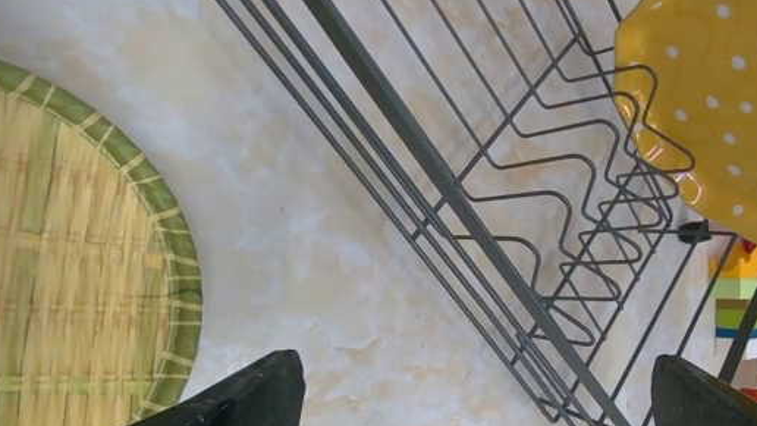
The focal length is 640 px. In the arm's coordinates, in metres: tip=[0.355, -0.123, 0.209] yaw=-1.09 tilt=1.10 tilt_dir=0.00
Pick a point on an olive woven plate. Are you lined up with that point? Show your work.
Olive woven plate: pixel (24, 288)
Going straight down, the gripper lands at: (206, 345)
Offset right in the picture ≈ -0.065 m
Offset up in the picture ≈ 0.023 m
Picture right, in the arm's axes = (cos(yaw), sin(yaw)) = (cos(-1.09), sin(-1.09)) = (0.462, -0.887)
Picture up, in the arm's axes = (-sin(yaw), cos(yaw)) = (0.887, 0.462)
Move = offset right × picture right + offset up × picture up = -0.065 × (0.462, -0.887) + 0.023 × (0.887, 0.462) = (-0.010, 0.068) m
Target = tip + move = (0.355, -0.123) + (-0.010, 0.068) = (0.345, -0.055) m
Distance to move = √((-0.010)² + 0.068²) = 0.069 m
Lined up (within 0.02 m)? 0.069 ≥ 0.02, so no
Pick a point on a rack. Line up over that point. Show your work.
Rack: pixel (424, 38)
Going straight down, the gripper lands at: (206, 345)
Offset right in the picture ≈ 0.128 m
Offset up in the picture ≈ 0.177 m
Picture right, in the arm's axes = (cos(yaw), sin(yaw)) = (cos(-1.09), sin(-1.09)) = (0.462, -0.887)
Picture up, in the arm's axes = (-sin(yaw), cos(yaw)) = (0.887, 0.462)
Move = offset right × picture right + offset up × picture up = 0.128 × (0.462, -0.887) + 0.177 × (0.887, 0.462) = (0.216, -0.032) m
Target = tip + move = (0.355, -0.123) + (0.216, -0.032) = (0.571, -0.155) m
Distance to move = √(0.216² + (-0.032)²) = 0.218 m
Lined up before the move (within 0.02 m)? 0.218 ≥ 0.02, so no
